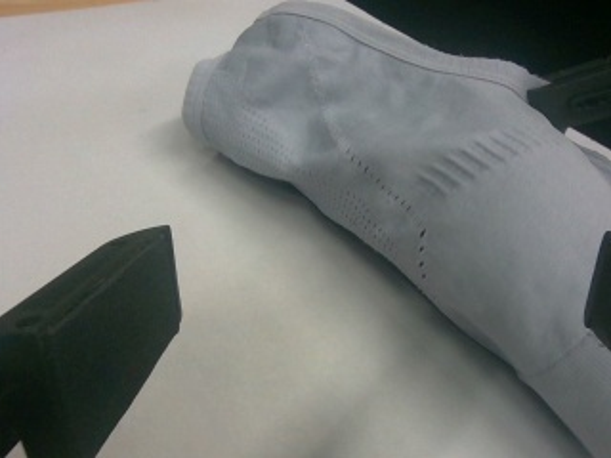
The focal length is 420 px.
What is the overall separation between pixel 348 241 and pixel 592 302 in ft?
0.525

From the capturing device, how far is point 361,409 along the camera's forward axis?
0.571 feet

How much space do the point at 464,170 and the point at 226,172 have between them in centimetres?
14.3

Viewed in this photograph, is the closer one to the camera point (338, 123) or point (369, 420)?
point (369, 420)

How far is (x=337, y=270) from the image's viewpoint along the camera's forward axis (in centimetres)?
22.1

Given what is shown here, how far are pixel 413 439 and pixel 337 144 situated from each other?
13.8 centimetres

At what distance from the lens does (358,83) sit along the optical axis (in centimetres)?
20.8

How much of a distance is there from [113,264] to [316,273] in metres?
0.149

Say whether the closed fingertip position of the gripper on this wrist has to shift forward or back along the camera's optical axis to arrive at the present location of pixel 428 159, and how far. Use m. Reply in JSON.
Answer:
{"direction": "forward", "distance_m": 0.072}

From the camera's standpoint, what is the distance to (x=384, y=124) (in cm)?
19.9

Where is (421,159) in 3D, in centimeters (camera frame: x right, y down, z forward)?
(5.2, -3.2, 18.4)

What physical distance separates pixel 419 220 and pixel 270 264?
0.080m

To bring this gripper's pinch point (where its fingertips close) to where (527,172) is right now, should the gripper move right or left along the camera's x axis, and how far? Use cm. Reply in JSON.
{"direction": "right", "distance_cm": 7.4}

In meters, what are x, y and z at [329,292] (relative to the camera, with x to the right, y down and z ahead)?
(0.013, 0.032, 0.211)

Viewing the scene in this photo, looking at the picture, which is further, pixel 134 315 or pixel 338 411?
pixel 338 411

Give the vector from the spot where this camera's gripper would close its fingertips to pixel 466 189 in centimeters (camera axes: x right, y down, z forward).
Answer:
(4.9, -1.9, 6.3)

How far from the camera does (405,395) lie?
0.592ft

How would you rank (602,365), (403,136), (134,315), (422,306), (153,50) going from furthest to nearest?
1. (153,50)
2. (422,306)
3. (403,136)
4. (602,365)
5. (134,315)

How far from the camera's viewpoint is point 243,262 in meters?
0.215

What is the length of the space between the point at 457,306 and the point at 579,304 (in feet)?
0.159

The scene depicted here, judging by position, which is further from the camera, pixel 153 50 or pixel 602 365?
pixel 153 50

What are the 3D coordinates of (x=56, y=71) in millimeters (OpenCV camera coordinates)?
(-168, -107, 297)

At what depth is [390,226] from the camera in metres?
0.195

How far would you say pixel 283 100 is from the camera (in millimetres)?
217

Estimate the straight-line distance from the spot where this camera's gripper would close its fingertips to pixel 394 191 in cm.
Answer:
8.6

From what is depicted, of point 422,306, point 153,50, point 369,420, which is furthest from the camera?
point 153,50

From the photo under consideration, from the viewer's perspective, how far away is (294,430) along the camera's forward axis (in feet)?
0.540
